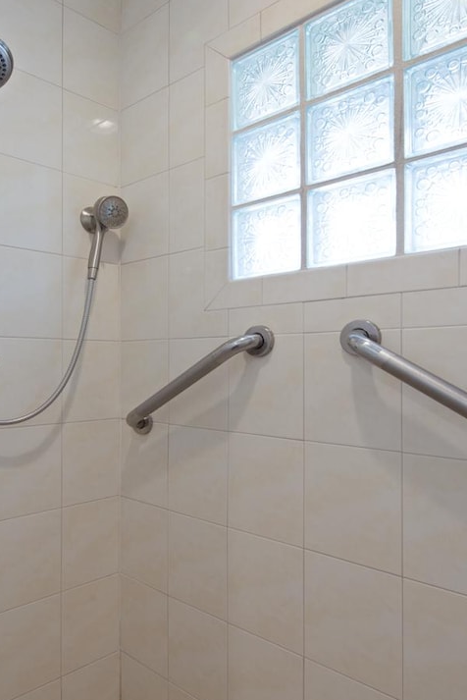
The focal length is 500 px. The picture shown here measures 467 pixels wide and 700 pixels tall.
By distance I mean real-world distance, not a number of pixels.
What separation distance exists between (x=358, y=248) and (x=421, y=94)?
0.30 m

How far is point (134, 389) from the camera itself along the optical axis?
4.68ft

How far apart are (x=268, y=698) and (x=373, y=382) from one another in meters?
0.75

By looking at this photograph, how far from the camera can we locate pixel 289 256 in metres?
1.12

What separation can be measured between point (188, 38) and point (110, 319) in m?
0.78

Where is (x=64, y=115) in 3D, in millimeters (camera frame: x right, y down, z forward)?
(-464, -643, 1362)

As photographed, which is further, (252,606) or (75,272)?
(75,272)

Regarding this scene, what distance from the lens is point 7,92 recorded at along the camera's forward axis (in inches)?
49.2

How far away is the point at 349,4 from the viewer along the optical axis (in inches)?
40.4

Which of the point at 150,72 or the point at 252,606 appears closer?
the point at 252,606

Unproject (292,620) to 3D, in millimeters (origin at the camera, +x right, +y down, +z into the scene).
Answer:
(126, 579, 1064)

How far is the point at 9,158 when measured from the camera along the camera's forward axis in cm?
125

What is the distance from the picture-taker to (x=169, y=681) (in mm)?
1307

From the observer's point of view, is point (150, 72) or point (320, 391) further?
point (150, 72)

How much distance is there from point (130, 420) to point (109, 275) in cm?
44

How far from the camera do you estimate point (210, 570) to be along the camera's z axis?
3.99ft

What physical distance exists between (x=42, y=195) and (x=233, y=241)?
1.76 ft

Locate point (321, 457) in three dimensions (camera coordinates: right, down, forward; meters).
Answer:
(0.18, 0.22, 1.02)

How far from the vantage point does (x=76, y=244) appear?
4.55 ft

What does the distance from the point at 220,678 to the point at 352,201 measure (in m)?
1.14

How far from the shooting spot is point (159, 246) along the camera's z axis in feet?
4.47
